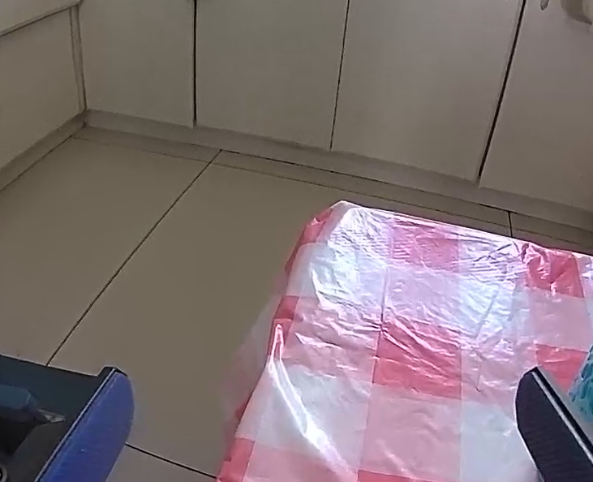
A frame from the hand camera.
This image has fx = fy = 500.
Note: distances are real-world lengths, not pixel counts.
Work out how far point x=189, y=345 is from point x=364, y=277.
55.0 centimeters
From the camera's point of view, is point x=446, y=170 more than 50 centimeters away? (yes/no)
yes
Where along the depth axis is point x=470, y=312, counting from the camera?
32.8 centimeters
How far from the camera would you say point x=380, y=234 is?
38.4 centimeters
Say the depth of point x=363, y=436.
24.8 centimeters
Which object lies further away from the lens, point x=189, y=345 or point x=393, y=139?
point x=393, y=139
